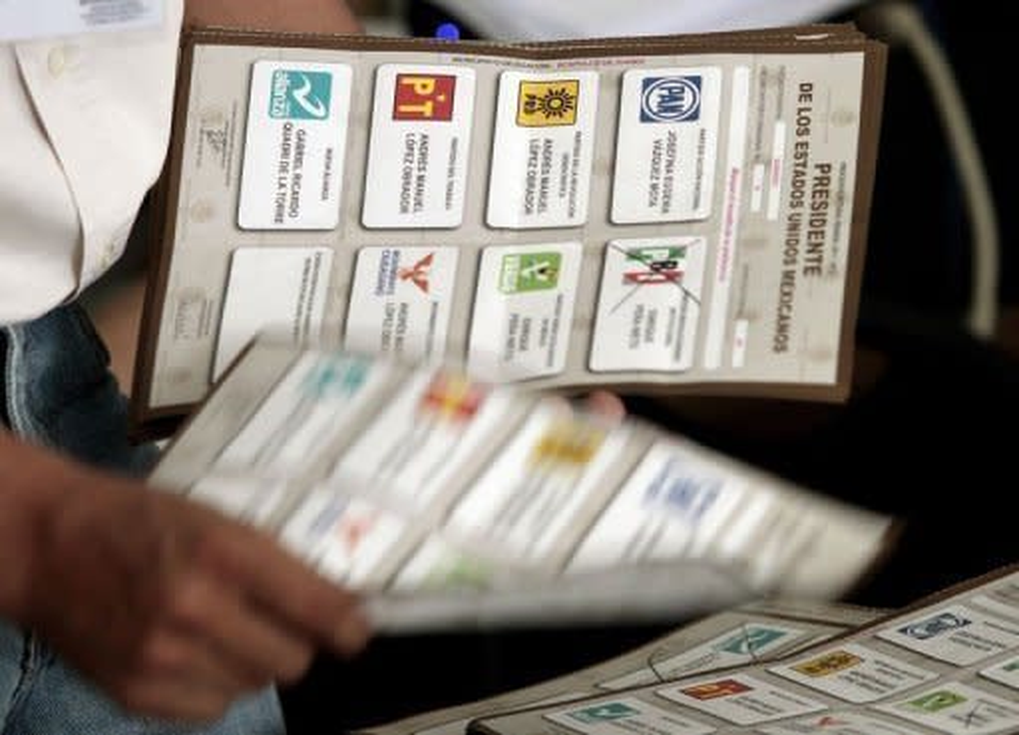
camera-to-open ballot book located at <522, 210> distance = 117.9 cm
point <375, 238> z-depth = 117.0 cm
the blurred ballot in foreground located at <498, 498> depth estimate = 99.0 cm
direct distance point <701, 560>–the open ballot book located at <522, 210> = 21.8 cm
depth at point <56, 4> = 112.7 cm
point <701, 560> depth from viewpoint = 101.8 cm
point <58, 359> range from camera = 116.9 cm
dist the blurred ballot in foreground located at <498, 498> to point <58, 359> = 25.9 cm
